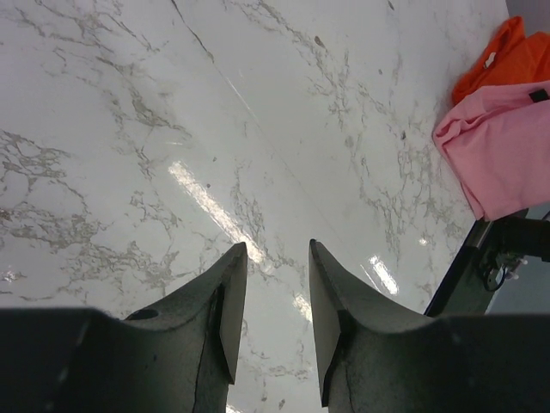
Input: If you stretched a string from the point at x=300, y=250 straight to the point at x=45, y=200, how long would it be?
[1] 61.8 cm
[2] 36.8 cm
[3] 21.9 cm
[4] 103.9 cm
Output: 3
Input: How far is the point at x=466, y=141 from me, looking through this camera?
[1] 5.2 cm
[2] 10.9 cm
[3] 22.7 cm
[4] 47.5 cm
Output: 4
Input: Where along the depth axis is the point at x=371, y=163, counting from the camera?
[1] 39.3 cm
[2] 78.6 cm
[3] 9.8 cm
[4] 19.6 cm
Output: 1
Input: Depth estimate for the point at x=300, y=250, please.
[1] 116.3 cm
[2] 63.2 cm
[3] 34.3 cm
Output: 3
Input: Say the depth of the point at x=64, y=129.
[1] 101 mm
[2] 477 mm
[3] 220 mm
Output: 3
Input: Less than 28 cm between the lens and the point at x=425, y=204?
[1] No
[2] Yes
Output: 1
